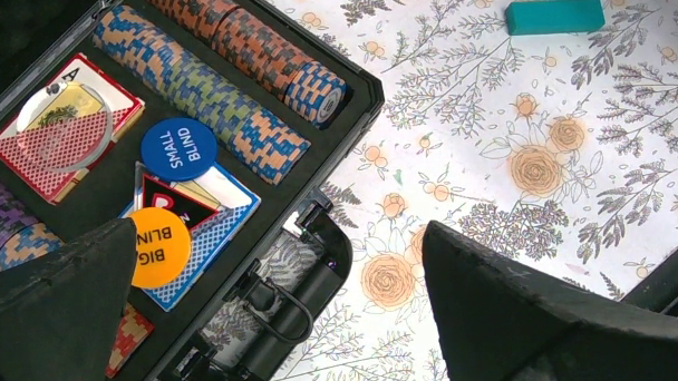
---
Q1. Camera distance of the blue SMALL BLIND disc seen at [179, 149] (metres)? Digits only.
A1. 0.310

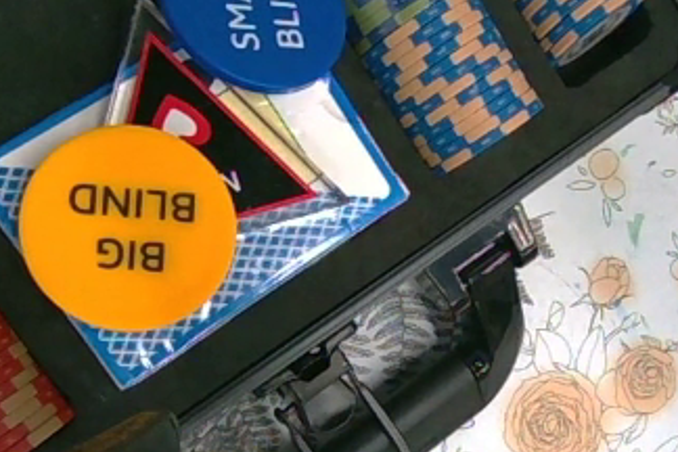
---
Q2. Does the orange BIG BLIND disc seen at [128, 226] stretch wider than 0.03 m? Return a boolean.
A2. true

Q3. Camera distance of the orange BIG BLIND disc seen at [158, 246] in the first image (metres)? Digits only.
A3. 0.289

